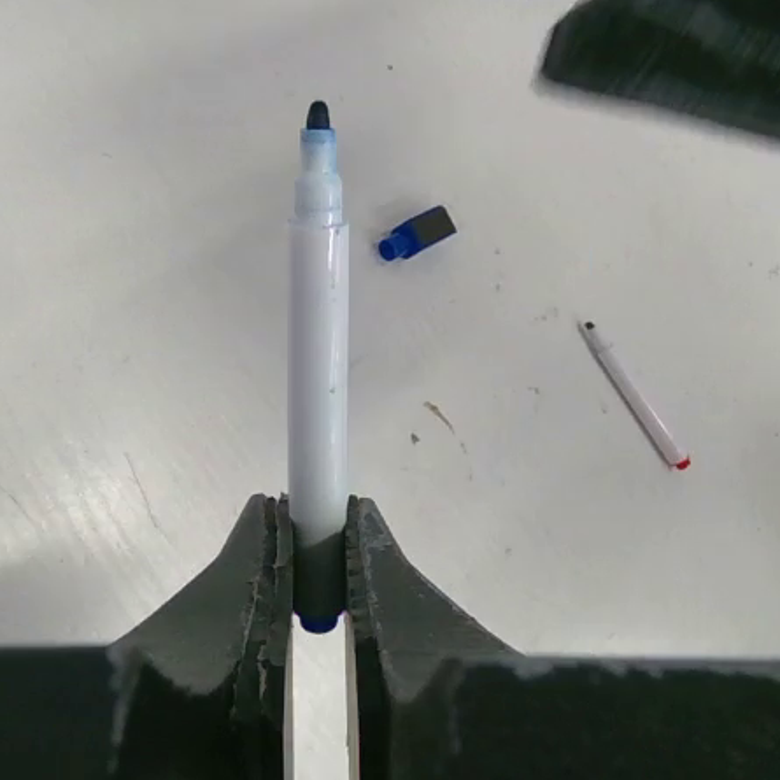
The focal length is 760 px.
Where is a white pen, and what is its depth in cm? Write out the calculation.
Position in the image: (654, 428)
Opposite edges: (583, 323), (683, 468)
Size in the image = sqrt((683 - 583)**2 + (468 - 323)**2) = 176 px
True size ~ 8.6 cm
Depth = focal length * true size / size in the image = 760 * 8.6 / 176 = 37.1 cm
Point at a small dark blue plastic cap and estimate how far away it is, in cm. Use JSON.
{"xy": [314, 624], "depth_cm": 12.4}
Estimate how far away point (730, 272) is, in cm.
42.7
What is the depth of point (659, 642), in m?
0.335
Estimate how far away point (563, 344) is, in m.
0.341
